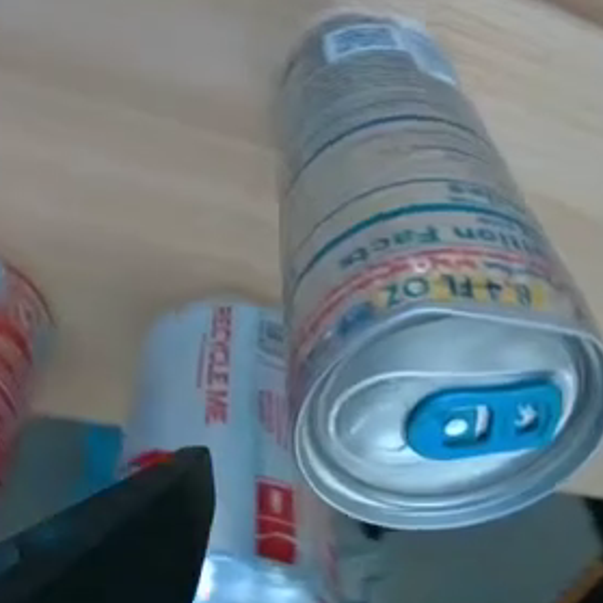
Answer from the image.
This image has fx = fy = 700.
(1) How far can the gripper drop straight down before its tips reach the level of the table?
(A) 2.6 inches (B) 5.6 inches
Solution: (B)
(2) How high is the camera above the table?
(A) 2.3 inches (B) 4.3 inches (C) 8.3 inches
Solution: (C)
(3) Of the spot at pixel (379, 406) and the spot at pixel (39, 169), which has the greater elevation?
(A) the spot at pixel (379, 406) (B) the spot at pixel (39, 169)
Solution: (A)
